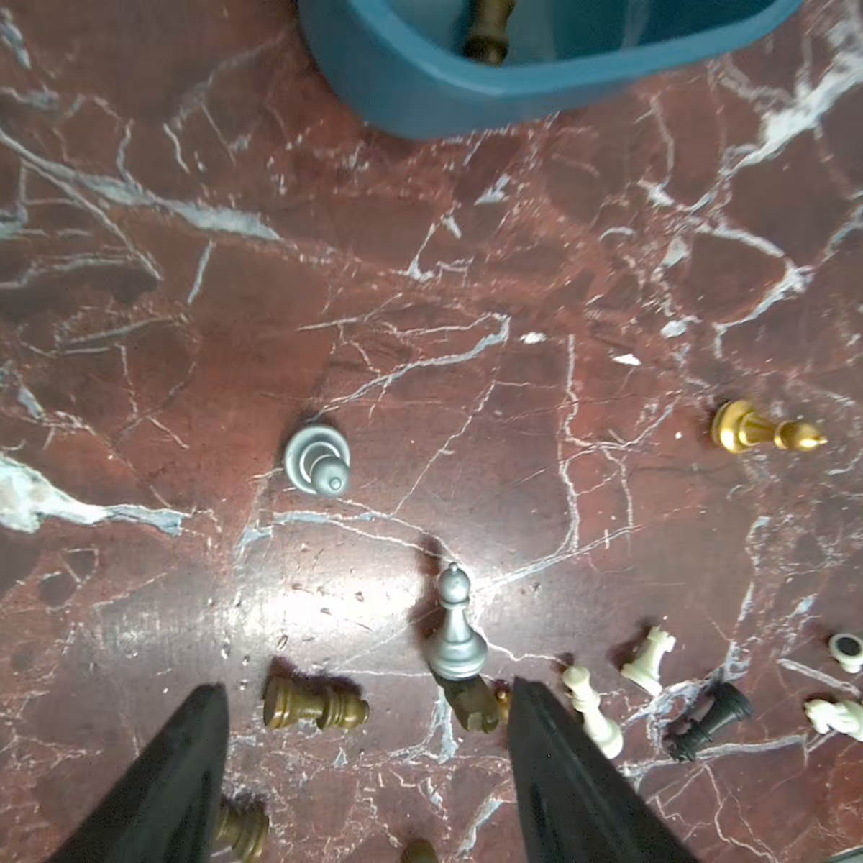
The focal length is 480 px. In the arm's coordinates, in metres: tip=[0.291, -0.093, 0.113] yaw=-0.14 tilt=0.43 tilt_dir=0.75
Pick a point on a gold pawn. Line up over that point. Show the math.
Gold pawn: pixel (740, 429)
Spot straight below the gripper: (296, 530)
Gap right in the picture ~ 0.208 m
Gap up in the picture ~ 0.032 m
Picture right, in the arm's axes = (cos(yaw), sin(yaw)) = (cos(-0.14), sin(-0.14)) = (0.990, -0.140)
Picture up, in the arm's axes = (-sin(yaw), cos(yaw)) = (0.140, 0.990)
Move = gap right * picture right + gap up * picture up = 0.208 * (0.990, -0.140) + 0.032 * (0.140, 0.990) = (0.210, 0.003) m
New position = tip + move = (0.291, -0.093) + (0.210, 0.003) = (0.501, -0.090) m
Length of the move = sqrt(0.210**2 + 0.003**2) = 0.210 m
Lined up to begin with (within 0.02 m)? 0.210 >= 0.02, so no
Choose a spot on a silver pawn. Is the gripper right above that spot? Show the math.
Silver pawn: pixel (457, 649)
Spot straight below the gripper: (296, 530)
Gap right in the picture ~ 0.062 m
Gap up in the picture ~ -0.045 m
Picture right, in the arm's axes = (cos(yaw), sin(yaw)) = (cos(-0.14), sin(-0.14)) = (0.990, -0.140)
Picture up, in the arm's axes = (-sin(yaw), cos(yaw)) = (0.140, 0.990)
Move = gap right * picture right + gap up * picture up = 0.062 * (0.990, -0.140) + (-0.045) * (0.140, 0.990) = (0.055, -0.053) m
New position = tip + move = (0.291, -0.093) + (0.055, -0.053) = (0.346, -0.146) m
Length of the move = sqrt(0.055**2 + (-0.053)**2) = 0.076 m
Lined up (within 0.02 m)? 0.076 >= 0.02, so no
